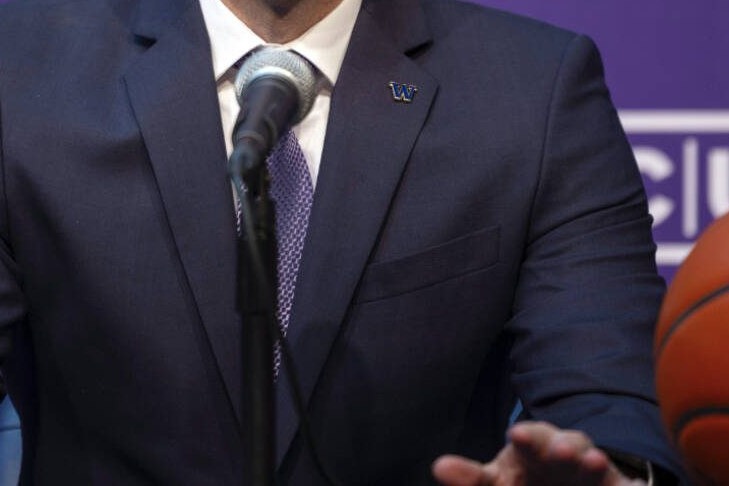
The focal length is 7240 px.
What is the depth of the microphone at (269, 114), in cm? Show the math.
Edges: (253, 50), (245, 179)
Real span across the view ≈ 8.4 cm
Span in pixels = √((253 − 245)² + (179 − 50)²) = 129 px
Depth = focal length × real span ÷ span in pixels = 7240 × 8.4 ÷ 129 = 471.4 cm
